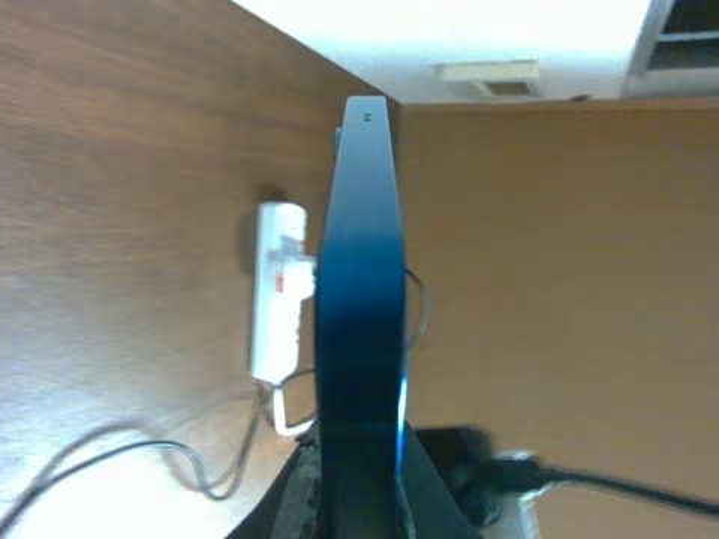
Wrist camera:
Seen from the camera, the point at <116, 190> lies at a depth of 0.384 meters.
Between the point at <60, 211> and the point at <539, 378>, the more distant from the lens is the point at <539, 378>.
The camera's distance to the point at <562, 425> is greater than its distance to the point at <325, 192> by 0.119 meters.
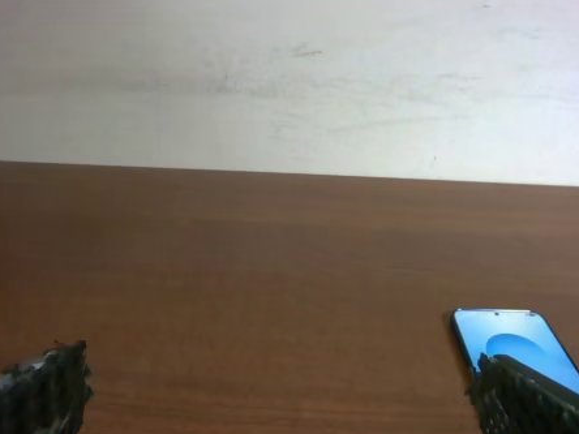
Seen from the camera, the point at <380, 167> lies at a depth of 0.617 meters.
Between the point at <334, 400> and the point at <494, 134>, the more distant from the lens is the point at <494, 134>.
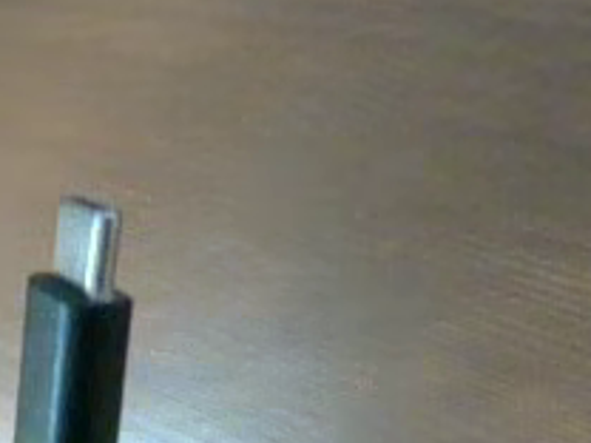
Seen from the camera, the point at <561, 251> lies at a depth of 0.222 meters.
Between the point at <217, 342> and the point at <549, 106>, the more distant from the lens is the point at <217, 342>.
